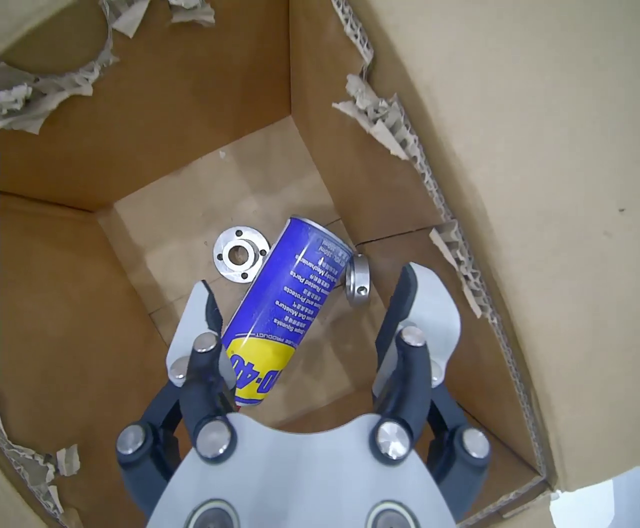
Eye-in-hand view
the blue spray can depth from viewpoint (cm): 19
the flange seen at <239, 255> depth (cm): 24
